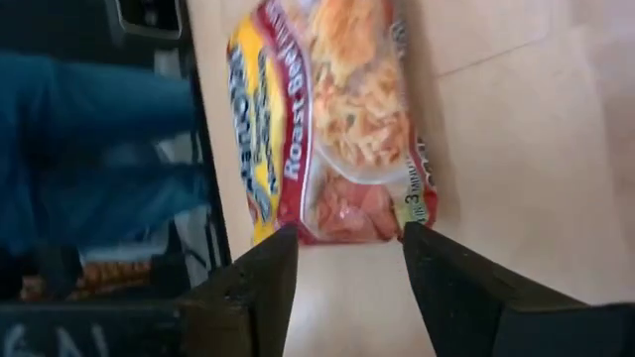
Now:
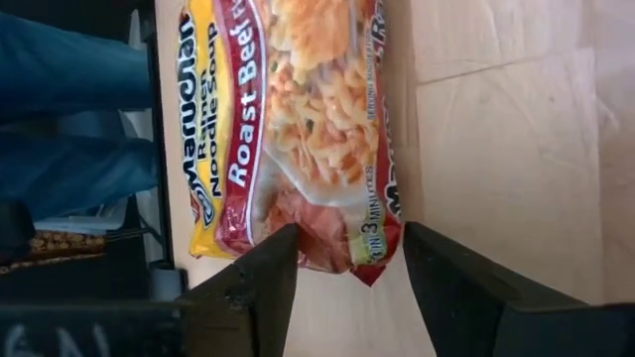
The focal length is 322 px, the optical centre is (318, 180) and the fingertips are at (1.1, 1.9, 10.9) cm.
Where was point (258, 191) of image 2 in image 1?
[310, 181]
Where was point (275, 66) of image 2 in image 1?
[318, 76]
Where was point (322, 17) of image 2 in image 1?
[354, 31]
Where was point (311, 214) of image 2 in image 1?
[357, 194]
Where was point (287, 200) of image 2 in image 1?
[333, 187]
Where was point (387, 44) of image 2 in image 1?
[408, 46]
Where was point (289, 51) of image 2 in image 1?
[329, 62]
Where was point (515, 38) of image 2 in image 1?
[516, 28]
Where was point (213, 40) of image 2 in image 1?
[263, 63]
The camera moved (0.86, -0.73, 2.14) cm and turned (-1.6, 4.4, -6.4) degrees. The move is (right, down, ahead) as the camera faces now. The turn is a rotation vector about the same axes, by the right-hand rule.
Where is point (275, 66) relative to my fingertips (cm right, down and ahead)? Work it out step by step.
Match in image 1: (318, 76)
Lens distortion: small
Without the rotation = (318, 76) rotated by (1.6, -4.4, 6.4) degrees = (305, 65)
Parallax in x = 305 - 275 = 30 px
Pixels from centre = 305 - 318 = -13 px
Depth = (focal length * move right - pixels from centre * move ahead) / parallax = (322 * 0.86 - (-13) * 2.14) / 30 = (276.92 - (-27.82)) / 30 = 304.74 / 30 = 10.2 cm
Right of the camera = (x - centre x) * depth / focal length = (275 - 318) * 10.2 / 322 = -1.4 cm
Down from the camera = (y - centre y) * depth / focal length = (66 - 180) * 10.2 / 322 = -3.6 cm
Offset = (right, down, depth) - fingertips = (-1.4, -3.6, 10.2) - (1.1, 1.9, 10.9) = (-2.5, -5.5, -0.7) cm
Between the fingers? no
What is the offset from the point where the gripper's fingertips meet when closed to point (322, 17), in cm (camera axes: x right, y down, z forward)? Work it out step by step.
Match in image 1: (354, 31)
Lens distortion: small
Without the rotation = (354, 31) rotated by (1.6, -4.4, 6.4) degrees = (346, 25)
Parallax in x = 346 - 322 = 24 px
Pixels from centre = 346 - 318 = 28 px
Depth = (focal length * move right - pixels from centre * move ahead) / parallax = (322 * 0.86 - 28 * 2.14) / 24 = (276.92 - 59.92) / 24 = 217 / 24 = 9.0 cm
Right of the camera = (x - centre x) * depth / focal length = (322 - 318) * 9.0 / 322 = 0.1 cm
Down from the camera = (y - centre y) * depth / focal length = (17 - 180) * 9.0 / 322 = -4.6 cm
Offset = (right, down, depth) - fingertips = (0.1, -4.6, 9.0) - (1.1, 1.9, 10.9) = (-1.0, -6.5, -1.9) cm
Between the fingers? no
